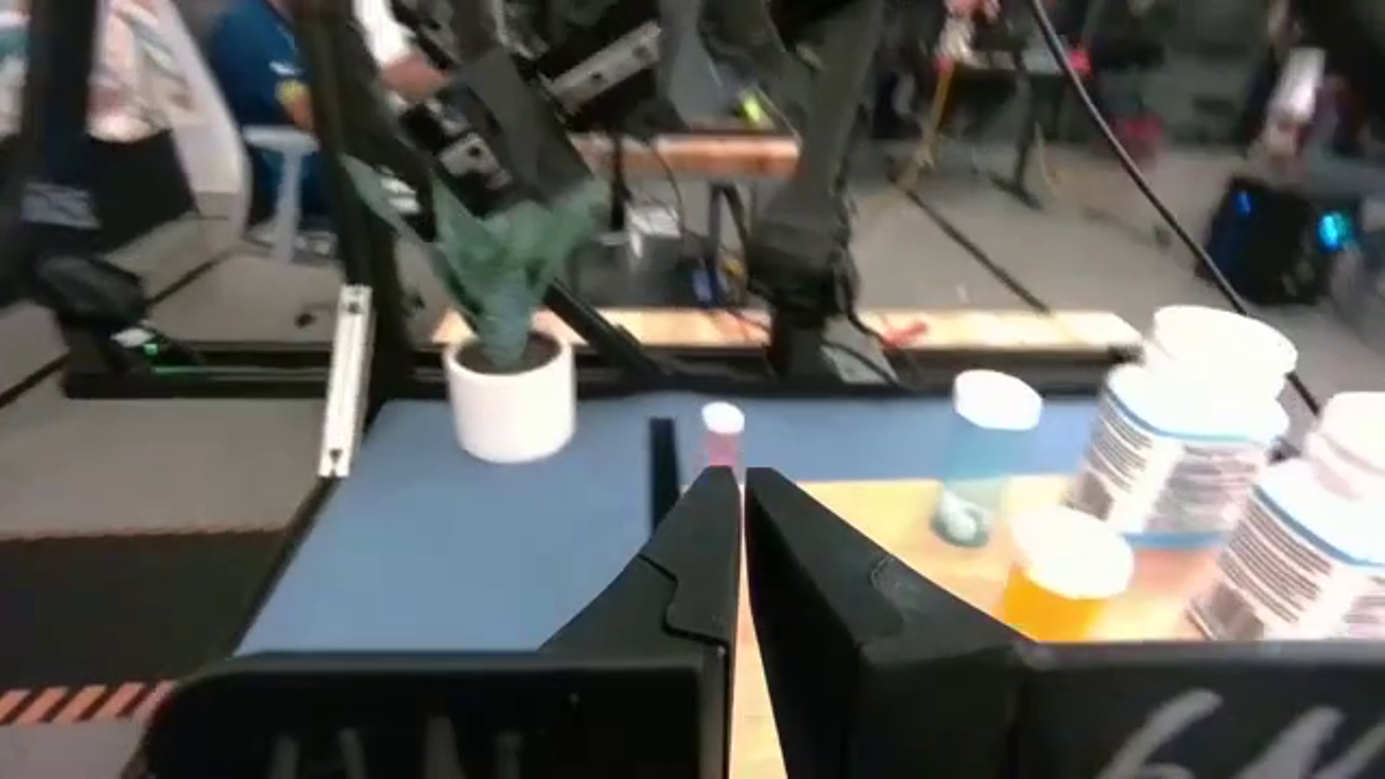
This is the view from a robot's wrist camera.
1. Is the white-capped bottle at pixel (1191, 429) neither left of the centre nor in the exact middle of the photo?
Yes
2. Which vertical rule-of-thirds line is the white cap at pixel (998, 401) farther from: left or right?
Left
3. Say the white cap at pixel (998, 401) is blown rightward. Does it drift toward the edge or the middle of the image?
The edge
